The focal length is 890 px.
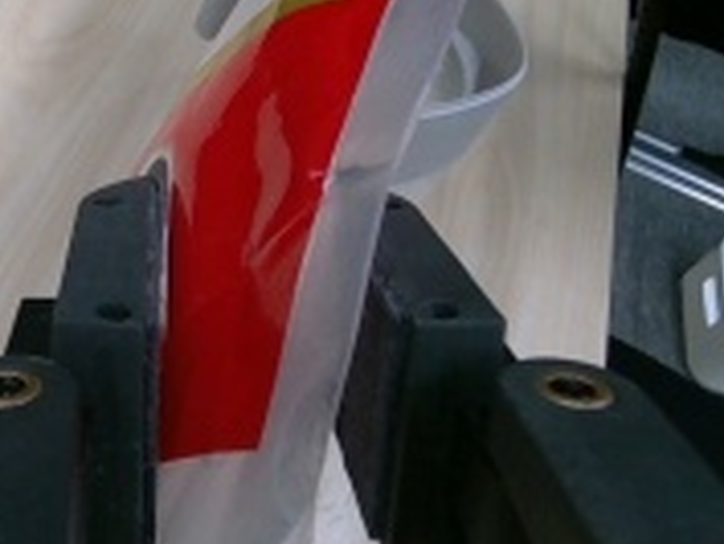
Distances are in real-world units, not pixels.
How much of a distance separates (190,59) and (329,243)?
0.297 meters

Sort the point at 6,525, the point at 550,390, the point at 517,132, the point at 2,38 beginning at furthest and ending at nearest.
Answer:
1. the point at 517,132
2. the point at 2,38
3. the point at 550,390
4. the point at 6,525

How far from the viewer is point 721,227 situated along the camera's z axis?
1.409m

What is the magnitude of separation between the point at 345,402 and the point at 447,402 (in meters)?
0.018

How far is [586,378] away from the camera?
0.275ft

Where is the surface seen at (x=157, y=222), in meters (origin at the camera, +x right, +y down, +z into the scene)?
(-0.025, -0.006, 0.107)

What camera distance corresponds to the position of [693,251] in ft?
4.454

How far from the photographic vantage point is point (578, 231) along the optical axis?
403mm

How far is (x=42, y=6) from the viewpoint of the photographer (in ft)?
1.158

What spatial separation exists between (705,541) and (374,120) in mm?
51

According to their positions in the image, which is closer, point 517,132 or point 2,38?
point 2,38

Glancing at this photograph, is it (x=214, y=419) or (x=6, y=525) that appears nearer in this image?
(x=6, y=525)

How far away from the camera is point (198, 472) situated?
0.095m

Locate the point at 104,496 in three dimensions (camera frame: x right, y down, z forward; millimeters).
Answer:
(-25, 22, 85)

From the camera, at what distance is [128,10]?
37.0 centimetres

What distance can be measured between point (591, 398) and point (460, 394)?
1.2 cm

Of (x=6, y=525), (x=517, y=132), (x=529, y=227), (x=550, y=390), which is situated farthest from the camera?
(x=517, y=132)

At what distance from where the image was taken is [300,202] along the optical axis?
9.4cm

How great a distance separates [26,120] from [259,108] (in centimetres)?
25.4

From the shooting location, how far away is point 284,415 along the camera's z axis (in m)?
0.095

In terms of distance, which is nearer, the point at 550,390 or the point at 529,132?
the point at 550,390

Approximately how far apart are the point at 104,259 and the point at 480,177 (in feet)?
1.042

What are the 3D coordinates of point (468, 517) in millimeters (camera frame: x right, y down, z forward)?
(10, 24, 89)
